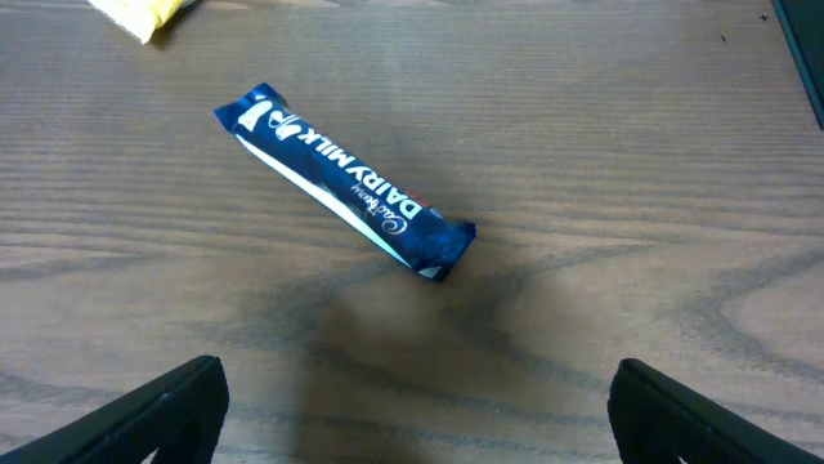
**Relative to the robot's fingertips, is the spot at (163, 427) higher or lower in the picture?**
Lower

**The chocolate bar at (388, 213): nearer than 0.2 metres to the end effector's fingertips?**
Yep

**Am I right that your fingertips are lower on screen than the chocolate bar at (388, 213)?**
Yep

